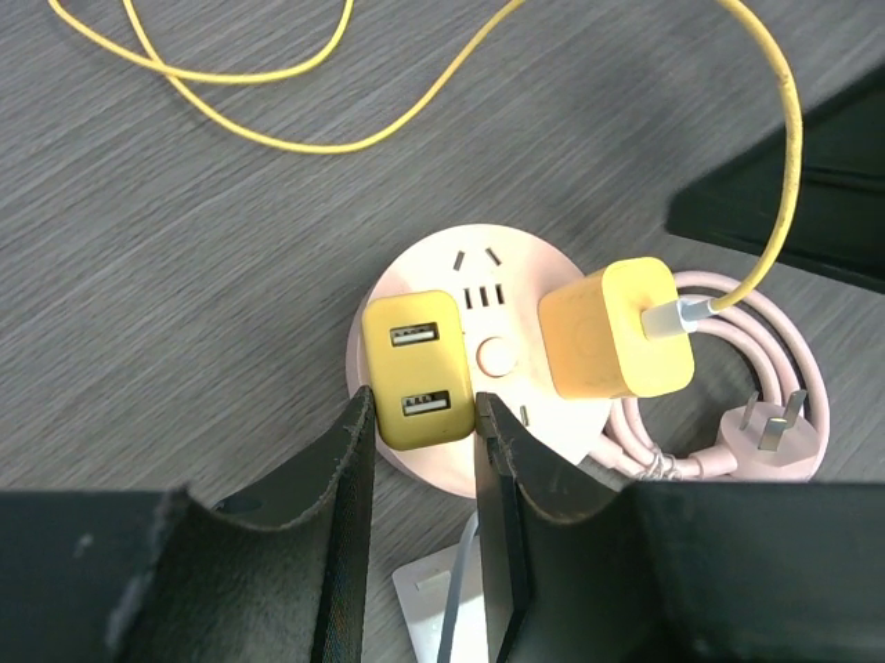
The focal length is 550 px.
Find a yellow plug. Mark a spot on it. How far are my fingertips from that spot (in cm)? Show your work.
Where the fingertips would meet: pixel (431, 401), depth: about 14.9 cm
Yellow plug: pixel (412, 334), depth: about 13.8 cm
Ahead = object depth - fingertip depth = 13.8 - 14.9 = -1.1 cm
Right of the fingertips: about -0.5 cm
Down from the fingertips: about -1.8 cm
Distance = sqrt(ahead^2 + right^2 + down^2) = sqrt((-1.1)^2 + (-0.5)^2 + (-1.8)^2) = 2.2 cm
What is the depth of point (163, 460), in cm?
19.9
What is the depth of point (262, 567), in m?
0.048
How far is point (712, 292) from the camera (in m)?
0.252
